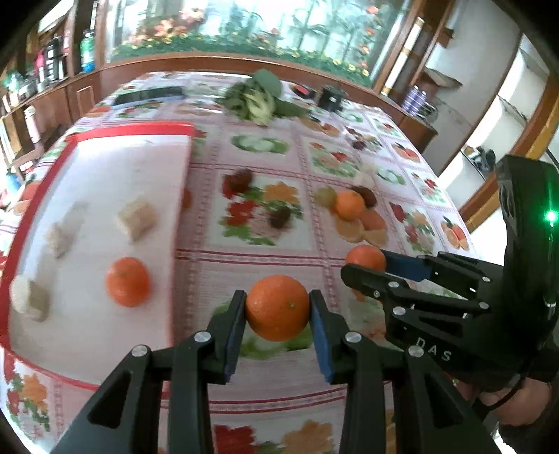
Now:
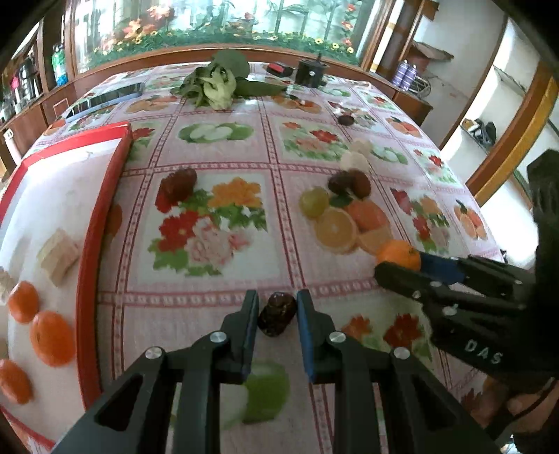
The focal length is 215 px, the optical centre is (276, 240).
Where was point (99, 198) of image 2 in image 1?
[183, 178]
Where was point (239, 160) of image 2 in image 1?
[280, 169]
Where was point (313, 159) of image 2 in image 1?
[333, 174]
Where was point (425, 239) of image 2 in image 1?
[414, 242]
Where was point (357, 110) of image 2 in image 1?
[368, 135]
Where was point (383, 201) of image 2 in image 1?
[383, 211]
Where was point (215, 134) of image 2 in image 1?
[260, 145]
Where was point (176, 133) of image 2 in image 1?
[228, 139]
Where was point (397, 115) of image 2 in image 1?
[401, 142]
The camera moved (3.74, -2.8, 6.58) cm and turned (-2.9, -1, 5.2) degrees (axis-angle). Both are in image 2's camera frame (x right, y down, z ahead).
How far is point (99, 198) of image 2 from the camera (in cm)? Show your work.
Match in image 1: (183, 178)
Lens distortion: too large to triangulate
Depth by eye: about 11.1 cm
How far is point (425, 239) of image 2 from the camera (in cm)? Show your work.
Match in image 1: (414, 242)
Lens distortion: too large to triangulate
Depth by eye: about 19.3 cm
